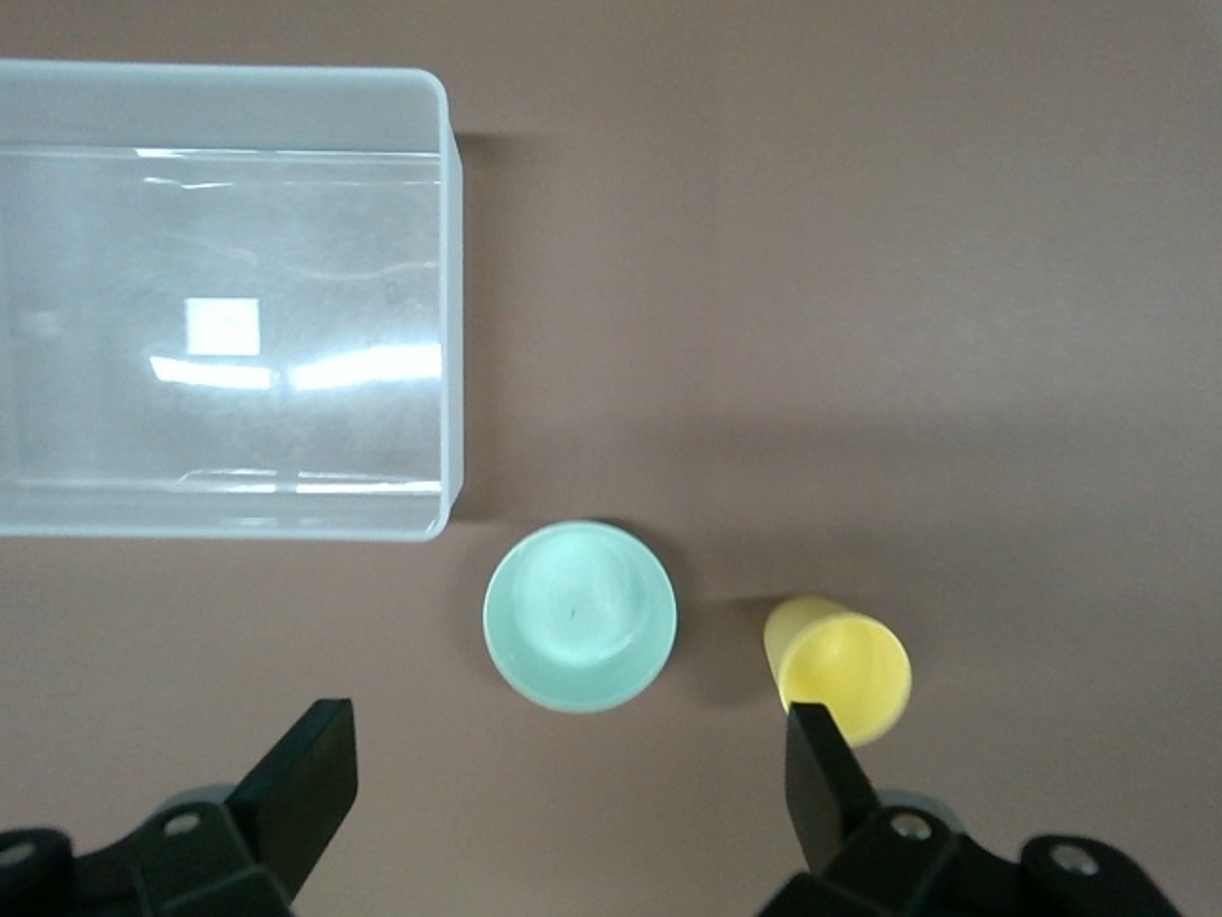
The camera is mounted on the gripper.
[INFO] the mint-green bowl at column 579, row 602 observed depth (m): 0.499
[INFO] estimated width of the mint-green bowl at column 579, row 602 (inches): 4.8
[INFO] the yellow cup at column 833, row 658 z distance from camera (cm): 49.3
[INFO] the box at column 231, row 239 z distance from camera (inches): 18.5
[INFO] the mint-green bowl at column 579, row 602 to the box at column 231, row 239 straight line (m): 0.325
